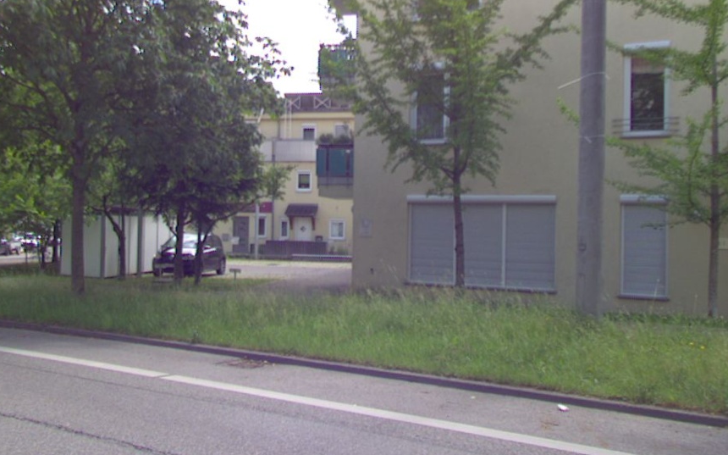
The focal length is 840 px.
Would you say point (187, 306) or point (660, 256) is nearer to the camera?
point (187, 306)

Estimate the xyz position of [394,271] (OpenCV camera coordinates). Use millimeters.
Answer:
(706, 1028, 20547)

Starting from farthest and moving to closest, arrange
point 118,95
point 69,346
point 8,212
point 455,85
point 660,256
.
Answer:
point 8,212 → point 660,256 → point 455,85 → point 118,95 → point 69,346

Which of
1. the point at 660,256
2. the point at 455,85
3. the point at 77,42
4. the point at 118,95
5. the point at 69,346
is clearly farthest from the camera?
the point at 660,256

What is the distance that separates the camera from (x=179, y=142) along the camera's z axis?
13184mm

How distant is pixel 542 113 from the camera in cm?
1888

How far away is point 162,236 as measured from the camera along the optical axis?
99.5ft

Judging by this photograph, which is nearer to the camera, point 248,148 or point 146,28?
point 146,28

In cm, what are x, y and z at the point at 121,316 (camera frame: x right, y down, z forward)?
(-363, 129, 1241)

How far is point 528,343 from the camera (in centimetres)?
939

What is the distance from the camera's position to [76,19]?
1338 cm

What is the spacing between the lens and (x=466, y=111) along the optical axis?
643 inches

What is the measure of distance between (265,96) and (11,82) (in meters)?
5.36

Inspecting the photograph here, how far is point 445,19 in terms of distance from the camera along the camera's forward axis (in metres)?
15.5

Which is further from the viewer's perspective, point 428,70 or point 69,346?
point 428,70

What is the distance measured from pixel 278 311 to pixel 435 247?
8.26 meters

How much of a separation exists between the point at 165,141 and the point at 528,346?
6.93 meters

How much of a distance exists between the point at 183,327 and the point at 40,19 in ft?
15.8

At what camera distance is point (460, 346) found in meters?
9.88

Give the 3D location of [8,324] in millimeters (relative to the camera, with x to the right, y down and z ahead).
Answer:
(-5614, 1487, 12921)

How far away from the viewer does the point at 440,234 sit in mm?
20103

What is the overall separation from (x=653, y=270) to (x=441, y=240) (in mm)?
4668

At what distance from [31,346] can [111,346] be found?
1.02 metres
